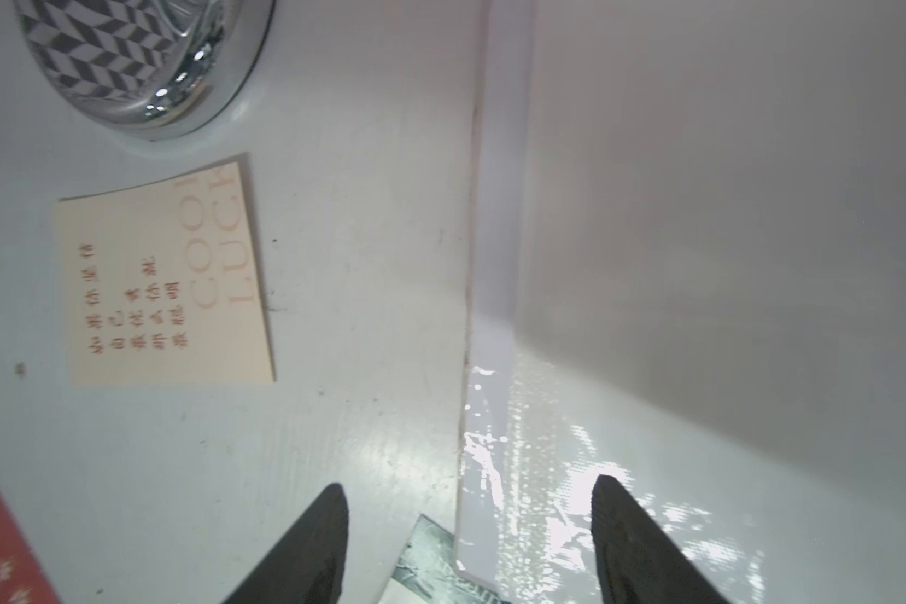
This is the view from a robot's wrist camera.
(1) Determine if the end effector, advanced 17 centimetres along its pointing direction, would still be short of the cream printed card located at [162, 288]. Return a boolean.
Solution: False
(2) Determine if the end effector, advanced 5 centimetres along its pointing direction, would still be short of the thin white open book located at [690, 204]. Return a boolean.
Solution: True
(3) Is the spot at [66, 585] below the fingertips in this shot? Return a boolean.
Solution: True.
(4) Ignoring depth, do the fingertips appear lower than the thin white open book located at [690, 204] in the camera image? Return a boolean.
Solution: True.
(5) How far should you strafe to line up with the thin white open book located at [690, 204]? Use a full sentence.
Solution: The horizontal offset in the image from the tool tip to the thin white open book located at [690, 204] is 8.4 centimetres right.
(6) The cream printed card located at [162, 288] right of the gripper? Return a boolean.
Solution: False
